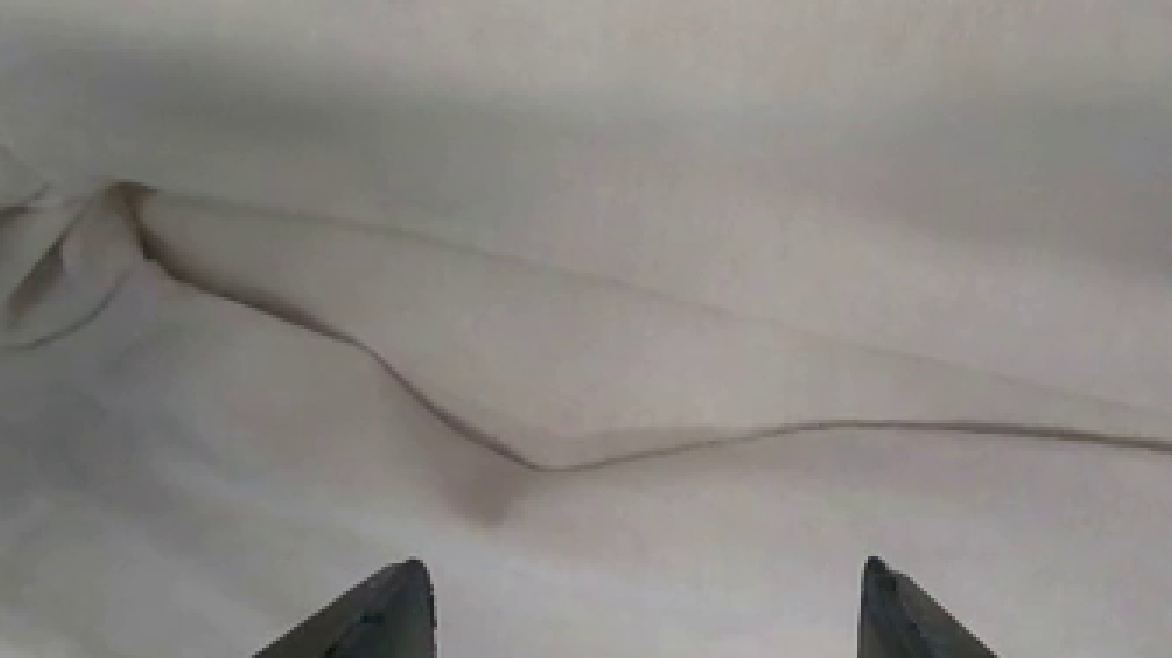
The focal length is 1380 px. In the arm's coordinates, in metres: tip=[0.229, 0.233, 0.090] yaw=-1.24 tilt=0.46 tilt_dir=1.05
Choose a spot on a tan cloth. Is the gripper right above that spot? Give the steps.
Tan cloth: at (641, 120)
Going straight down, the gripper lands at: (819, 305)
Gap right in the picture: about -0.028 m
Gap up in the picture: about 0.027 m
Picture right, in the arm's axes = (cos(yaw), sin(yaw)) = (cos(-1.24), sin(-1.24)) = (0.325, -0.946)
Picture up, in the arm's axes = (-sin(yaw), cos(yaw)) = (0.946, 0.325)
Move = gap right * picture right + gap up * picture up = -0.028 * (0.325, -0.946) + 0.027 * (0.946, 0.325) = (0.016, 0.035) m
New position = tip + move = (0.229, 0.233) + (0.016, 0.035) = (0.245, 0.268) m
Length of the move = sqrt(0.016^2 + 0.035^2) = 0.038 m
Lined up (within 0.02 m)? 0.038 >= 0.02, so no
